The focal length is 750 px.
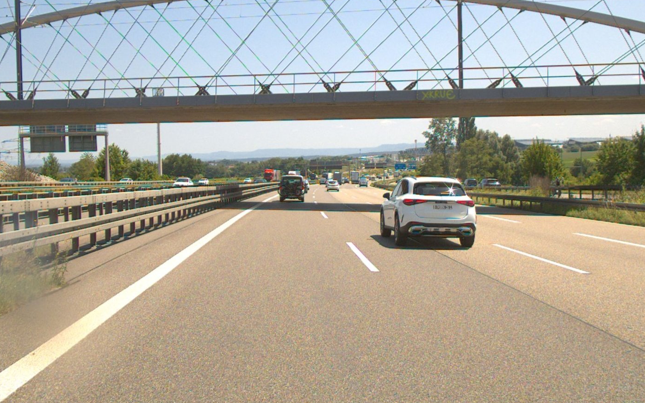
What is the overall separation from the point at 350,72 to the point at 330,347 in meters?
35.1

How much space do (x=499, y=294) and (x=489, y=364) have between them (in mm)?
4149

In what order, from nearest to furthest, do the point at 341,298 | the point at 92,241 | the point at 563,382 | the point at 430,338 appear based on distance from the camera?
the point at 563,382
the point at 430,338
the point at 341,298
the point at 92,241

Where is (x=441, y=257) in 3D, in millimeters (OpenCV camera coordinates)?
(2439, 1091, 15498)

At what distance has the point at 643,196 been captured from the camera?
1305 inches

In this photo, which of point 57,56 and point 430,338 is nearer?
point 430,338

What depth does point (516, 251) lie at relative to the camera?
17.1 metres

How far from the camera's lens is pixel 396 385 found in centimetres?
567

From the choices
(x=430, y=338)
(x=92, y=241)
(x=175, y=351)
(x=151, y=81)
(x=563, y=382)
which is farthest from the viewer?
(x=151, y=81)

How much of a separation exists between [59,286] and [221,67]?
1311 inches

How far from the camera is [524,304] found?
31.5 feet

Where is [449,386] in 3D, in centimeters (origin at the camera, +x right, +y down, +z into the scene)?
(96, 133, 569)

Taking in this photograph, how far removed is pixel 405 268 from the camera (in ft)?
44.0

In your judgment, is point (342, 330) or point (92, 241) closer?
point (342, 330)

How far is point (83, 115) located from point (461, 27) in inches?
953

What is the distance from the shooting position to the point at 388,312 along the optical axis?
28.9 feet

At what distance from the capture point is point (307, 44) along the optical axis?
42.0m

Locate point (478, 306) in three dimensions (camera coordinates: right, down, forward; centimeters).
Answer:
(193, 123, 933)

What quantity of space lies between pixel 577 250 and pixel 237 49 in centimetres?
2900

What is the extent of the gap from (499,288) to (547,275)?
207cm

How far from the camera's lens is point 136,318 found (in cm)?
822

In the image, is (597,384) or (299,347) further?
(299,347)

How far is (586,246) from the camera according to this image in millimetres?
18392
